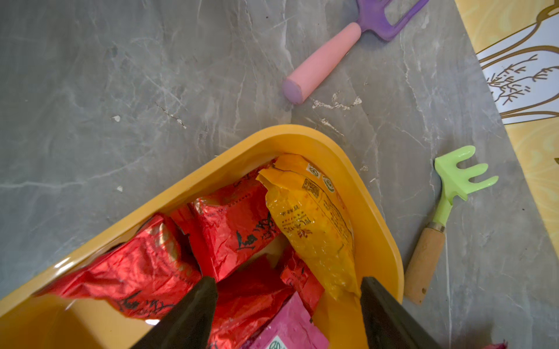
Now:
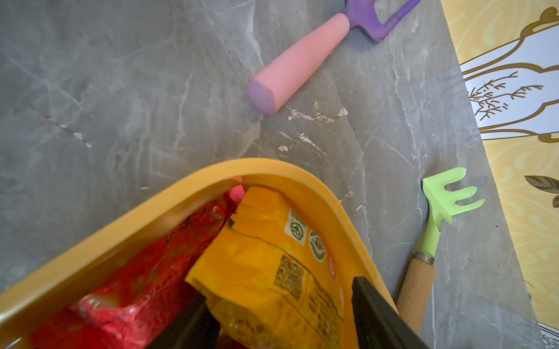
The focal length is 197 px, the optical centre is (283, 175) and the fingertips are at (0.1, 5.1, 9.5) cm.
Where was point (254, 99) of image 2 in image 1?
[286, 93]
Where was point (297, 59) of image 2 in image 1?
[319, 61]
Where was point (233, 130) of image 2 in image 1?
[272, 117]
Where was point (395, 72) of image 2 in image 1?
[406, 64]
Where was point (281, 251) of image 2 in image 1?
[305, 176]
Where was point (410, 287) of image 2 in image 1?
[420, 250]
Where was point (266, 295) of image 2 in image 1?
[298, 190]
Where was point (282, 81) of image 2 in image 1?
[307, 78]
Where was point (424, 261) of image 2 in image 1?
[435, 229]
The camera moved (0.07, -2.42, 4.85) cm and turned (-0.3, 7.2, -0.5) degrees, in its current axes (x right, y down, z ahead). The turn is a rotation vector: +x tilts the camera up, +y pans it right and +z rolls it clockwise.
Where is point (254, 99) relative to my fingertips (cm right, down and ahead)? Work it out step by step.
In image 1: (286, 93)
Lens distortion: small
Without the rotation = (286, 93) rotated by (0.3, -7.2, 0.5) degrees = (262, 91)
Parallax in x = 262 - 254 = 8 px, too small to triangulate
Depth by eye ≈ 12.9 cm
Right of the camera ≈ -2.0 cm
Down from the camera ≈ -4.7 cm
From the fingertips = (right, down, depth) - fingertips = (-2.0, -4.7, 12.9) - (0.1, 5.1, 9.5) = (-2.1, -9.8, 3.4) cm
Between the fingers? no
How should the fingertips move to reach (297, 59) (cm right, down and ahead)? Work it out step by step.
In image 1: (319, 61)
Lens distortion: small
Without the rotation = (319, 61) rotated by (0.3, -7.2, 0.5) degrees = (295, 62)
Parallax in y = 62 - 59 = 3 px, too small to triangulate
Depth by eye ≈ 13.8 cm
Right of the camera ≈ 1.0 cm
Down from the camera ≈ -7.6 cm
From the fingertips = (right, down, depth) - fingertips = (1.0, -7.6, 13.8) - (0.1, 5.1, 9.5) = (0.9, -12.7, 4.3) cm
Between the fingers? no
